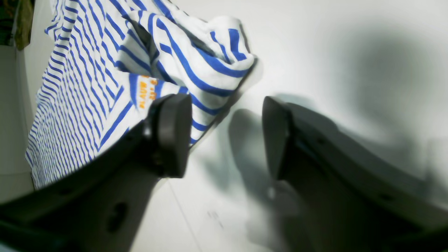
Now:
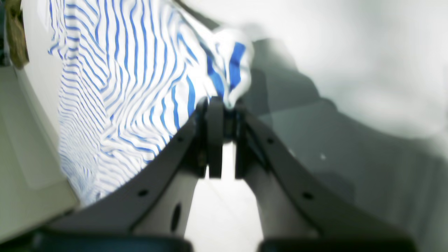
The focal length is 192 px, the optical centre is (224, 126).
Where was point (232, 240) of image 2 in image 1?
out of view
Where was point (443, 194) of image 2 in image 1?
out of view
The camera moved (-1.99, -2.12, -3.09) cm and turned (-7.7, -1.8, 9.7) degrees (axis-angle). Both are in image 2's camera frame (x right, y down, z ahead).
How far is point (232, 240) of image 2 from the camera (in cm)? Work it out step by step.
Match in image 1: out of view, so can't triangulate
Depth by eye ≈ 20.9 cm
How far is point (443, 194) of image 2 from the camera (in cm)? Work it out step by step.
Match in image 1: out of view, so can't triangulate
Depth by eye ≈ 10.7 cm
